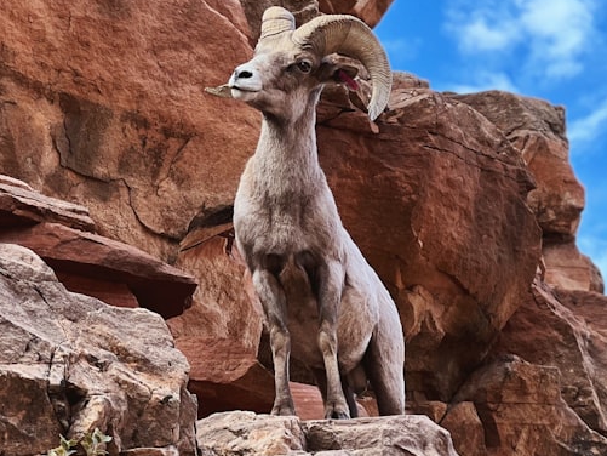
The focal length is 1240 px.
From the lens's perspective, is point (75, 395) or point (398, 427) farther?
point (398, 427)

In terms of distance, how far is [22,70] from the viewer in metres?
10.2

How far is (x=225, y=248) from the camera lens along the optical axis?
11.5 m

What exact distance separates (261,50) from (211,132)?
9.62ft

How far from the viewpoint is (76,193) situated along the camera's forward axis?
10.4 metres

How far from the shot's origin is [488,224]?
13901 mm

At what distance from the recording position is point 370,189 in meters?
13.4

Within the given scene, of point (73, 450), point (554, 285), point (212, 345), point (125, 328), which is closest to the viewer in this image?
point (73, 450)

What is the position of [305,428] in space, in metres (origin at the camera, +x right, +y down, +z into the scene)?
(0.01, 1.13, 7.05)

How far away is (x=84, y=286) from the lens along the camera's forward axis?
288 inches

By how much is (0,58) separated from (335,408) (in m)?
4.37

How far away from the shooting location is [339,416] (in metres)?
7.76

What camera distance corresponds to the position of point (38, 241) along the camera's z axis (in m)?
7.13

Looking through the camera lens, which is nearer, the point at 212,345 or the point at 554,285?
the point at 212,345

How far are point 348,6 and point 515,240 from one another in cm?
437

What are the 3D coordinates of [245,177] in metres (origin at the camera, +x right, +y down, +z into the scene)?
(-0.38, -0.33, 8.13)

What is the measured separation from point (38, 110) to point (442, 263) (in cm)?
530

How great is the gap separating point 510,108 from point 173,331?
10.6m

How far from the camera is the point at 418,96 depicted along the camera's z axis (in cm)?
1368

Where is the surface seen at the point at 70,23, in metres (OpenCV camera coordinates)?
(-2.00, -1.75, 10.46)

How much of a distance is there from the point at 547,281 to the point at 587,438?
589 centimetres

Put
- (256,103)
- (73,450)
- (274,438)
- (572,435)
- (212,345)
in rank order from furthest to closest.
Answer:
(572,435), (212,345), (256,103), (274,438), (73,450)

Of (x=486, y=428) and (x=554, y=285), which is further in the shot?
(x=554, y=285)
